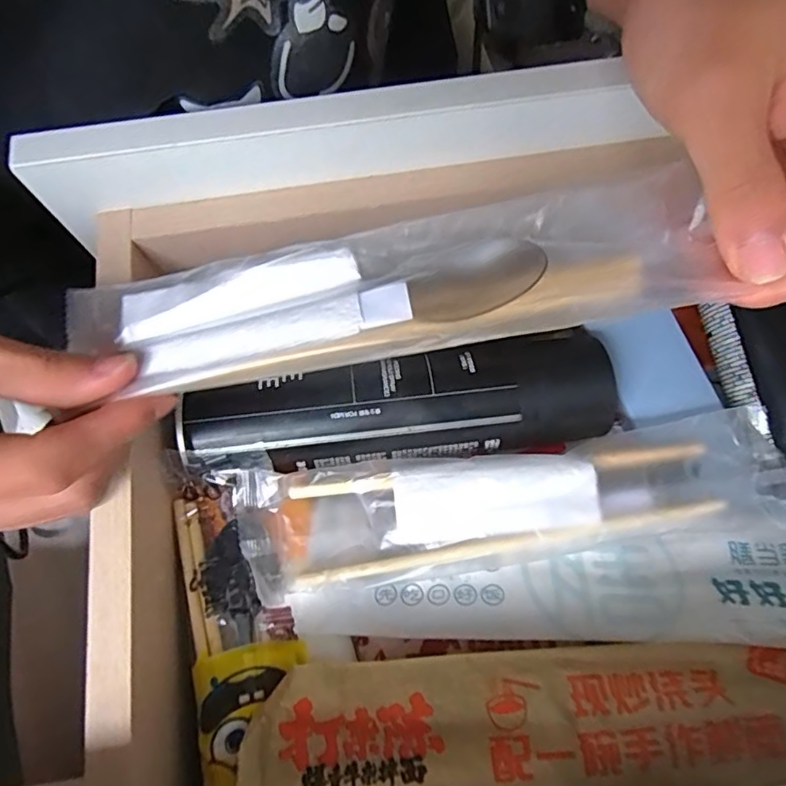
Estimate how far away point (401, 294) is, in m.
0.187
